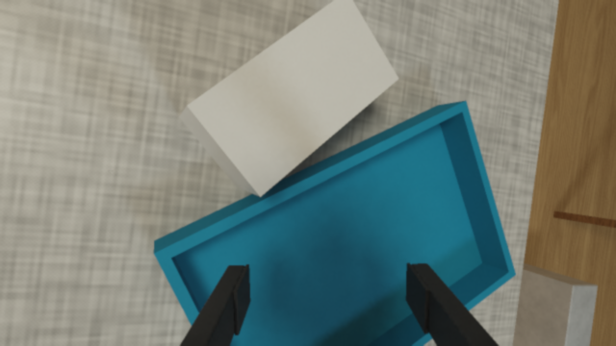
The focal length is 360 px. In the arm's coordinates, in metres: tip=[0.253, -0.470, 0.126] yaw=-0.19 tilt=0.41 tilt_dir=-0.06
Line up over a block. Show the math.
Block: pixel (291, 97)
Going straight down, the gripper lands at: (268, 237)
Error right in the image ≈ -0.003 m
Error up in the image ≈ 0.075 m
Image right, in the arm's axes = (cos(yaw), sin(yaw)) = (cos(-0.19), sin(-0.19)) = (0.982, -0.189)
Image up, in the arm's axes = (-sin(yaw), cos(yaw)) = (0.189, 0.982)
Move = error right × image right + error up × image up = -0.003 × (0.982, -0.189) + 0.075 × (0.189, 0.982) = (0.011, 0.074) m
Goal = tip + move = (0.253, -0.470) + (0.011, 0.074) = (0.264, -0.396) m
Distance to move = √(0.011² + 0.074²) = 0.075 m
Already lined up (within 0.02 m)? 0.075 ≥ 0.02, so no
